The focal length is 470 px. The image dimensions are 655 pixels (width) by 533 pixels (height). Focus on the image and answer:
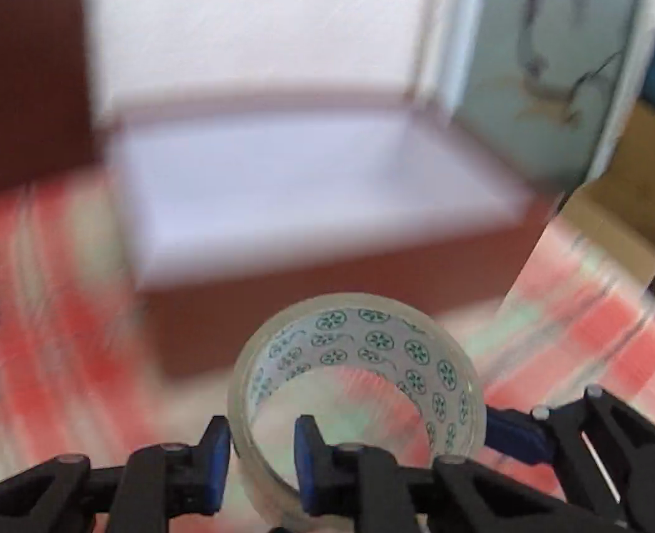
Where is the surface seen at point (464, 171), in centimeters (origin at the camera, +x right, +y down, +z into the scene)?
(11.5, -8.0, 37.4)

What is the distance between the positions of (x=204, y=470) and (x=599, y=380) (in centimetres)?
33.1

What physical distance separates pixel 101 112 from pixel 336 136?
0.249 meters

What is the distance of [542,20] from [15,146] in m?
0.906

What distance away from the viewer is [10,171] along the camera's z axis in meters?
0.375

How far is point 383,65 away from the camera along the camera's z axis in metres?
0.637

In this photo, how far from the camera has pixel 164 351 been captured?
219mm

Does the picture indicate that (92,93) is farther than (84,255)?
Yes

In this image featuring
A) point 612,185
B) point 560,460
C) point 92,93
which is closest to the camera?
point 560,460

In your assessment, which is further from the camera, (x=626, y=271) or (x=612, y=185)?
(x=612, y=185)

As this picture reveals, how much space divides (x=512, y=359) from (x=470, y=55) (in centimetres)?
56.7

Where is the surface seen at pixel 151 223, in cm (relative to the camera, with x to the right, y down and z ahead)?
(-14.5, -3.8, 36.8)

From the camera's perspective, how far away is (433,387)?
16.2 cm

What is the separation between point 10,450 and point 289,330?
0.193m

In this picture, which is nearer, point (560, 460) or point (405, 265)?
point (560, 460)

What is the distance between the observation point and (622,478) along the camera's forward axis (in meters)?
0.135

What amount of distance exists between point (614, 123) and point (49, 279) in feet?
4.861

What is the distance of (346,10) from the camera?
0.546m

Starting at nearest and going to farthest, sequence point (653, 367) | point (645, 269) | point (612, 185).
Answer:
point (653, 367), point (645, 269), point (612, 185)

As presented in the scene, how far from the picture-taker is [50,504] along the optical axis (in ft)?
0.204

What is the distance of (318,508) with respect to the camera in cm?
9.5

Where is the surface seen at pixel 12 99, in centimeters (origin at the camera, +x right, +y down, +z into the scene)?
(-28.2, -16.5, 34.1)

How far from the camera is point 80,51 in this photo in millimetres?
364
